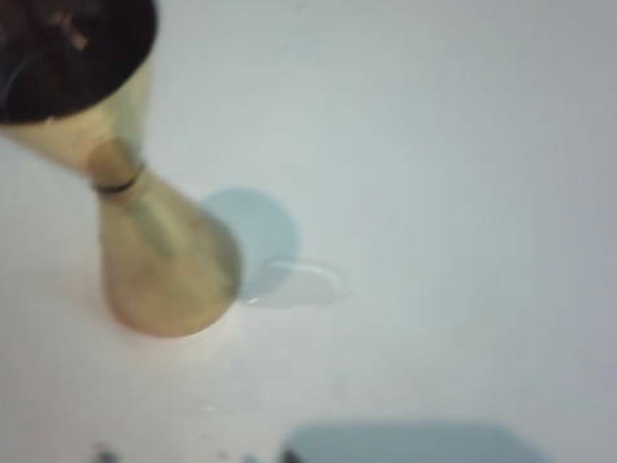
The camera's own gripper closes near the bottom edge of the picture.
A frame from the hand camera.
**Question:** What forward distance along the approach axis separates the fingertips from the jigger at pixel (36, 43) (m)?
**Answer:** 0.058

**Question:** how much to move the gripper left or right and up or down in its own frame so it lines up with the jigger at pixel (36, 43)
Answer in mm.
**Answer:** left 37; up 53

